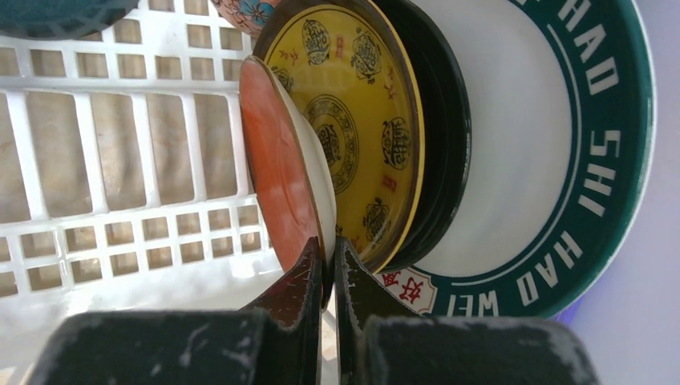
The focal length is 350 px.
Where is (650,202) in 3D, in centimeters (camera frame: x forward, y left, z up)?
(43.8, -39.7, -1.0)

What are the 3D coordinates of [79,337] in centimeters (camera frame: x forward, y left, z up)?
(3.2, 2.4, -1.3)

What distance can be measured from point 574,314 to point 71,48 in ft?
2.045

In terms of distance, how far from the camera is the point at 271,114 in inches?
6.32

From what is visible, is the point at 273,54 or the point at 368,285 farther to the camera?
the point at 273,54

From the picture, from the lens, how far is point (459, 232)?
6.65 inches

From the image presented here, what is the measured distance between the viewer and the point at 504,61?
0.139 meters

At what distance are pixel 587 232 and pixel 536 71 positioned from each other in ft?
0.201

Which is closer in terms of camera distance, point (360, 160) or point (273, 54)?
point (360, 160)

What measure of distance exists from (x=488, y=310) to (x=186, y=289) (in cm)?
19.0

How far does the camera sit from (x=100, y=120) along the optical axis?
0.204 m

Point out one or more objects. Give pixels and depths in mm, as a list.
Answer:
- orange-red saucer (277, 168): 180 mm

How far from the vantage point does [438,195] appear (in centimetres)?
14.9

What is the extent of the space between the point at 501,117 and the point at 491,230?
0.163 feet

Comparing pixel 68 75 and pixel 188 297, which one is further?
pixel 188 297

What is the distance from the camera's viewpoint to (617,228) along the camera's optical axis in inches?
4.21

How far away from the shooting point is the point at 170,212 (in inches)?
8.88

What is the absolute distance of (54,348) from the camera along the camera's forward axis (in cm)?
3.1
